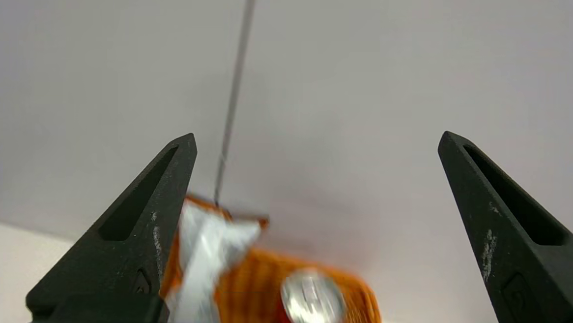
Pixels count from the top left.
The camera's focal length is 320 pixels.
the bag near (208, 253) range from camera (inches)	12.1
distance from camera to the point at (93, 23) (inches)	10.3
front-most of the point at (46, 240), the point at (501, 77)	point at (501, 77)
